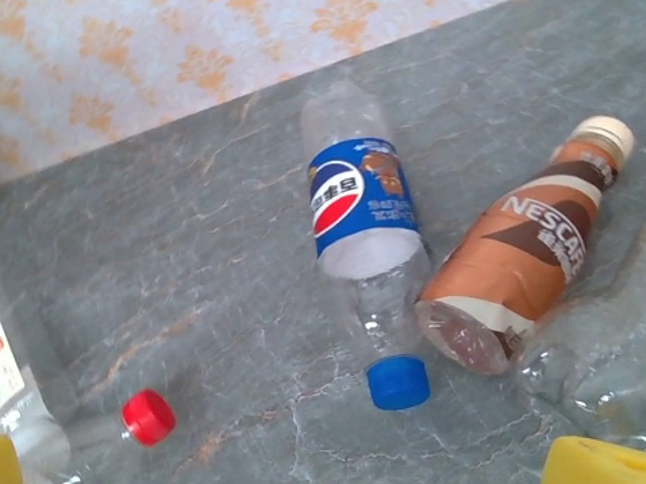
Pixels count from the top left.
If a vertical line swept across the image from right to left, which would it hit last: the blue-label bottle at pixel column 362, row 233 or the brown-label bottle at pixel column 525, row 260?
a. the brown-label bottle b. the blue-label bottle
b
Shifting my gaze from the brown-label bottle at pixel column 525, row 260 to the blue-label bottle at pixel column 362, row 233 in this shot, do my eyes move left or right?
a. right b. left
b
